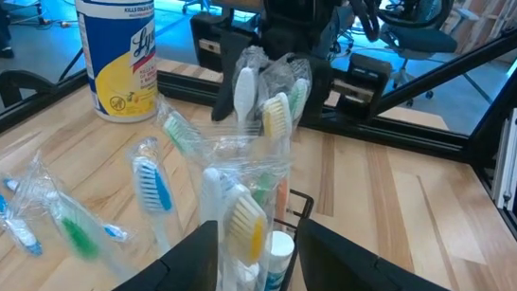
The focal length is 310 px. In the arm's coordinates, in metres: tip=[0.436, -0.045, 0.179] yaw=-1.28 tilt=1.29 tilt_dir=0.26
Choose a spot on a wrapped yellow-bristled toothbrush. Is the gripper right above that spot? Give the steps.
Wrapped yellow-bristled toothbrush: pixel (248, 227)
Spot straight below the gripper: (261, 227)
Error right in the image ≈ -0.004 m
Error up in the image ≈ -0.001 m
Image right, in the arm's axes = (cos(yaw), sin(yaw)) = (cos(-1.28), sin(-1.28)) = (0.287, -0.958)
Image up, in the arm's axes = (-sin(yaw), cos(yaw)) = (0.958, 0.287)
Move = error right * image right + error up * image up = -0.004 * (0.287, -0.958) + (-0.001) * (0.958, 0.287) = (-0.002, 0.004) m
New position = tip + move = (0.436, -0.045) + (-0.002, 0.004) = (0.434, -0.041) m
Length of the move = sqrt((-0.002)^2 + 0.004^2) = 0.004 m
Lined up (within 0.02 m)? 0.004 < 0.02, so yes
